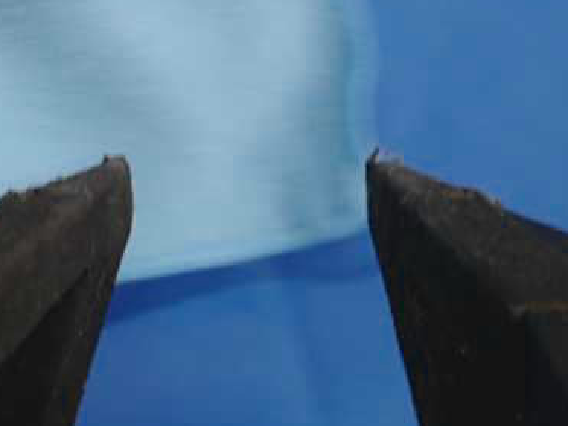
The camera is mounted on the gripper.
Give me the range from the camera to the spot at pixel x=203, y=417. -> Roughly 9.2 inches from the viewpoint.
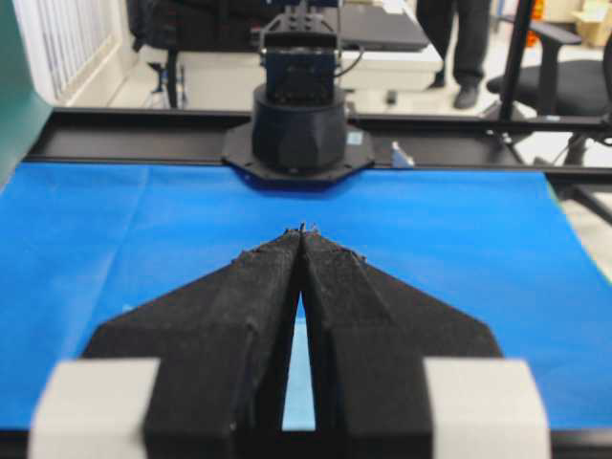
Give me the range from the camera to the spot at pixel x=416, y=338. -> Roughly 3.1 inches from the viewpoint.
